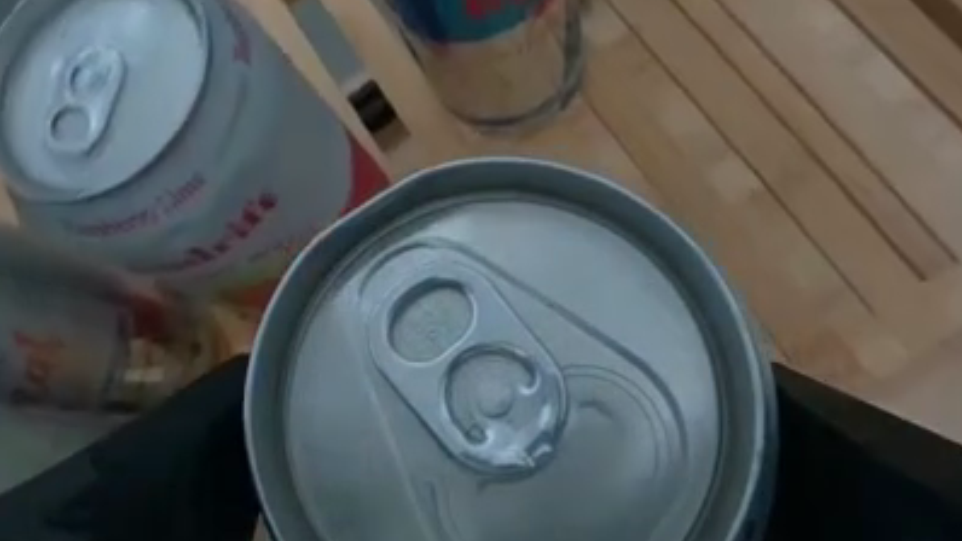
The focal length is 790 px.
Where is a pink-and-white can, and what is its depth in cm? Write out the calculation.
Pixel: (172, 148)
Opposite edges: (56, 237), (263, 34)
Size in the image = √((263 - 56)² + (237 - 34)²) = 290 px
Actual size ≈ 5.9 cm
Depth = focal length · actual size / size in the image = 790 · 5.9 / 290 = 16.1 cm
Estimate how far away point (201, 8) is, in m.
0.153
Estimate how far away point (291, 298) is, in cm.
8.7
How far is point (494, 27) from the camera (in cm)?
19.2
